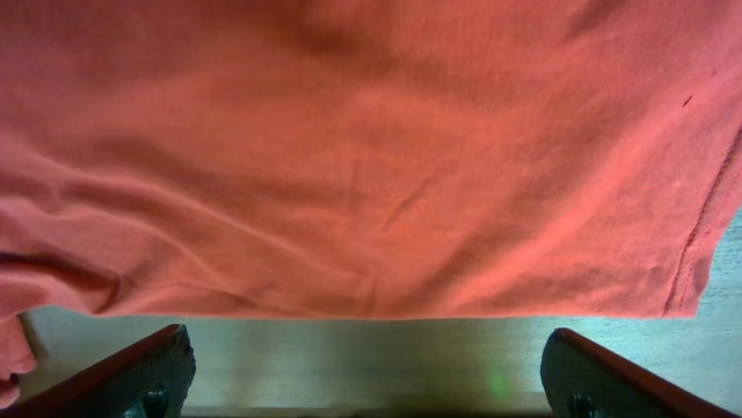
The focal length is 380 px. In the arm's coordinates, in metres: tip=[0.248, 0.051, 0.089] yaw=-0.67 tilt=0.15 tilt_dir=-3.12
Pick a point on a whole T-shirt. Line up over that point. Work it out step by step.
Whole T-shirt: pixel (343, 158)
Where the gripper would land: (392, 177)
Offset right in the picture: about -0.024 m
Offset up in the picture: about 0.009 m
Picture right, in the arm's axes = (cos(yaw), sin(yaw)) = (cos(-0.67), sin(-0.67)) = (0.784, -0.621)
Picture up, in the arm's axes = (-sin(yaw), cos(yaw)) = (0.621, 0.784)
Move = offset right * picture right + offset up * picture up = -0.024 * (0.784, -0.621) + 0.009 * (0.621, 0.784) = (-0.013, 0.022) m
Target = tip + move = (0.248, 0.051) + (-0.013, 0.022) = (0.235, 0.073) m
Length of the move = sqrt((-0.013)^2 + 0.022^2) = 0.026 m
Lined up before the move (within 0.02 m)? 0.026 >= 0.02, so no
